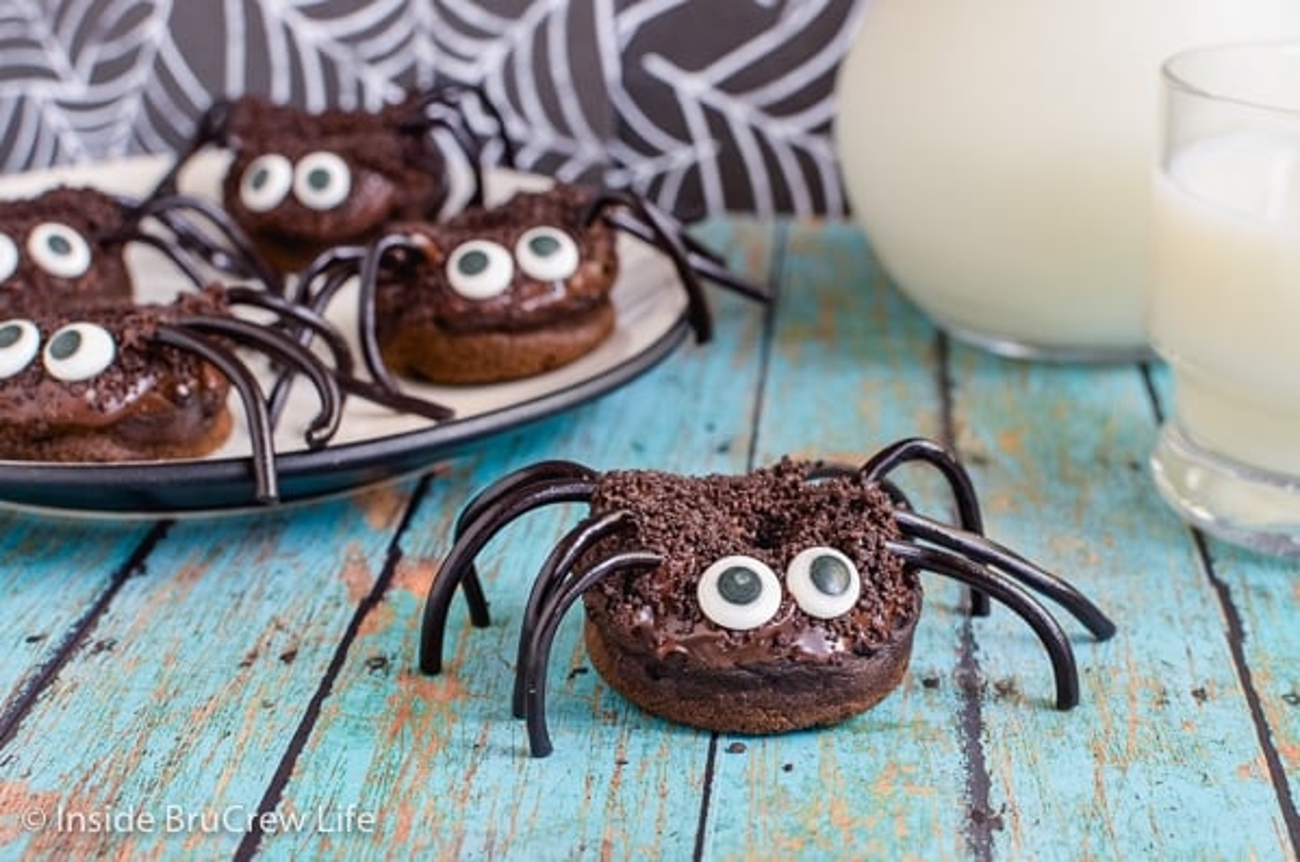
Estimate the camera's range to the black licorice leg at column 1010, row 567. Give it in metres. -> 0.63
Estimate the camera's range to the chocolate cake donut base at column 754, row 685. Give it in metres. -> 0.60
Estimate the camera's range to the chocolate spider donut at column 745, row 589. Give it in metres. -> 0.60
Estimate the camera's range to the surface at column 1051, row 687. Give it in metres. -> 0.64
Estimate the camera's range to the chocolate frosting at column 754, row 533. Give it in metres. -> 0.62
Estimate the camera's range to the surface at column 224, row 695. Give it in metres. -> 0.64
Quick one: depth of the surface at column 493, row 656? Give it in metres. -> 0.65
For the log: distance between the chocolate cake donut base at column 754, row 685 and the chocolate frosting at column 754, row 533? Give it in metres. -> 0.04
